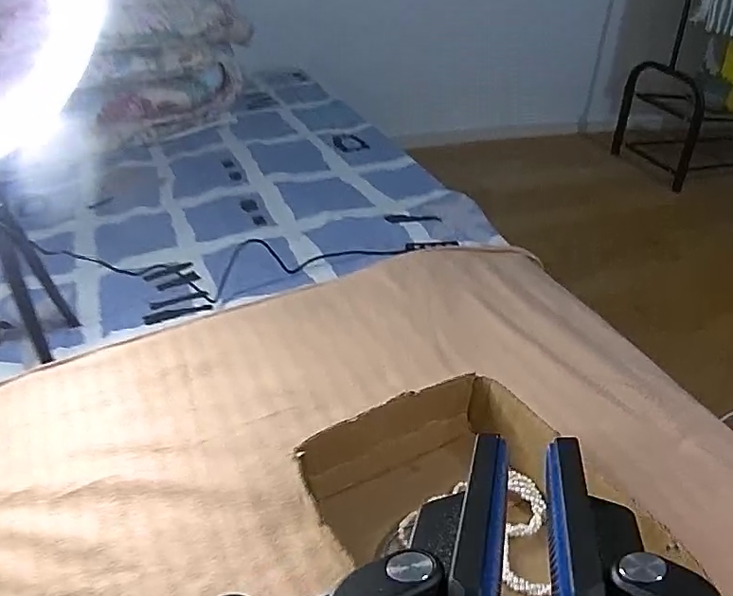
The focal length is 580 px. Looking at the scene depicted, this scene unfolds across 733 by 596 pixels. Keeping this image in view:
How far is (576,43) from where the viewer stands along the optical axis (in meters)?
1.908

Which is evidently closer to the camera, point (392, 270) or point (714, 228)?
point (392, 270)

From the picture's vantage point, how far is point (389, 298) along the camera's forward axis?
0.636m

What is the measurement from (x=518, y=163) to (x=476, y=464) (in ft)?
6.122

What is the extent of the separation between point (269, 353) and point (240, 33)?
716 mm

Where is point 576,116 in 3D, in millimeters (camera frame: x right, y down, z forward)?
(786, -716, 2098)

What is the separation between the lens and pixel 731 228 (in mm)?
1516

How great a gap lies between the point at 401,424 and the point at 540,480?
0.113 m

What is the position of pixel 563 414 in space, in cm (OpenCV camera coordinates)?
(17.3, 10.5, 49.4)

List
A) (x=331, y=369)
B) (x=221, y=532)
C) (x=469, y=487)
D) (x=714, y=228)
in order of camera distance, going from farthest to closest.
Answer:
(x=714, y=228)
(x=331, y=369)
(x=221, y=532)
(x=469, y=487)

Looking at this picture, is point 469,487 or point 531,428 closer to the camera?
point 469,487

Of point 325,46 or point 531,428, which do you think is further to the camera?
point 325,46

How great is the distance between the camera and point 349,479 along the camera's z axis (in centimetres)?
42.8

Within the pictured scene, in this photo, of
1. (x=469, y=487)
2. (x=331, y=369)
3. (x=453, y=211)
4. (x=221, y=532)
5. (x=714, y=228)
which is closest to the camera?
(x=469, y=487)

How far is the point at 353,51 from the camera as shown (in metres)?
1.634

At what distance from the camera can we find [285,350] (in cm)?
56.6

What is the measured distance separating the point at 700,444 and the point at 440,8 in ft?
5.188

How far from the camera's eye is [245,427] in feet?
1.596

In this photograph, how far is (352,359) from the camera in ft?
1.829

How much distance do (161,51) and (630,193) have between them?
1.416 meters

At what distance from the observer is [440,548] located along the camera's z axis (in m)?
0.087

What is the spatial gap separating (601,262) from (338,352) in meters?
1.003

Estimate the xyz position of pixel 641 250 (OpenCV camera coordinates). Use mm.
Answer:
(713, -128, 1413)
